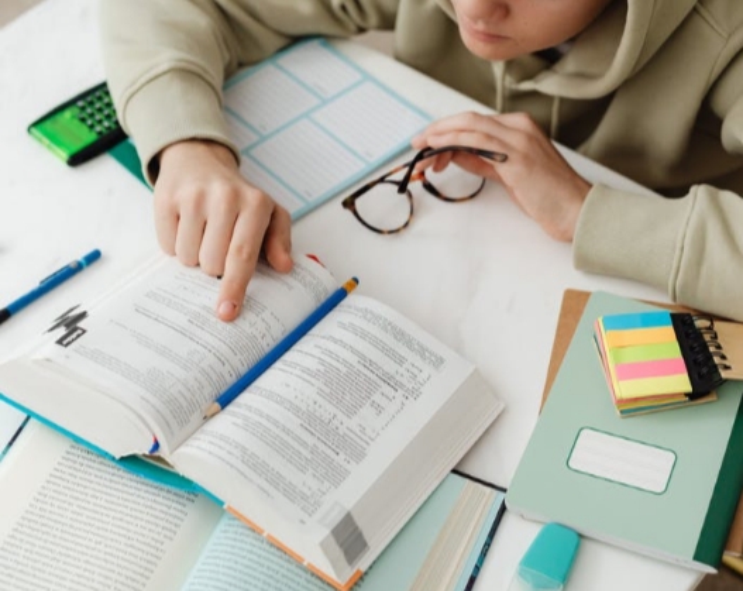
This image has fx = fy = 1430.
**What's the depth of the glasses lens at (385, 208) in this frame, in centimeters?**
121.5cm.

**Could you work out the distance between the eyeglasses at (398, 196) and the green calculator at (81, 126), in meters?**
0.287m.

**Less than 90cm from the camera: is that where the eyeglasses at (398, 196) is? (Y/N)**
N.

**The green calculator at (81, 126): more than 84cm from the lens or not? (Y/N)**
Y.

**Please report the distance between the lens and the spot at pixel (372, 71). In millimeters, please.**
1328mm.

